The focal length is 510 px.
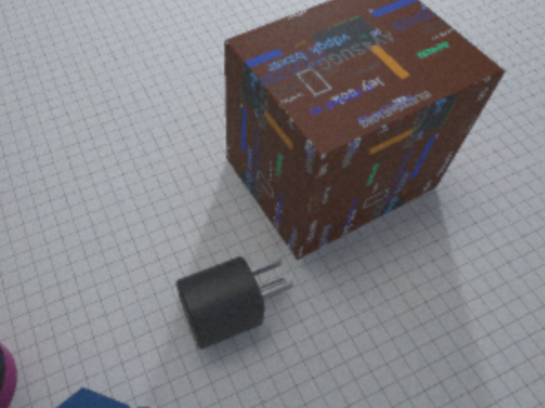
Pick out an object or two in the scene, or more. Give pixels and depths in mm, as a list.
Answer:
- charger [226, 299]: 225 mm
- box [349, 110]: 216 mm

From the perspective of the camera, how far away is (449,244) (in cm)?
29.2

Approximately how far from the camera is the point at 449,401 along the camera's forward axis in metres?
0.246

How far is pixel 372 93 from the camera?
0.727 ft

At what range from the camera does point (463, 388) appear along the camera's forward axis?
25.0 centimetres

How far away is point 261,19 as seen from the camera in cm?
38.7

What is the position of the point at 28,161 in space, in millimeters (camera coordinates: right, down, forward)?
(-153, -27, 303)

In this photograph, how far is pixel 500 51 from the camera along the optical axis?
38.0 centimetres

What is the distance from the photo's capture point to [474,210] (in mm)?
305

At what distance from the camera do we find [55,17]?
14.81 inches
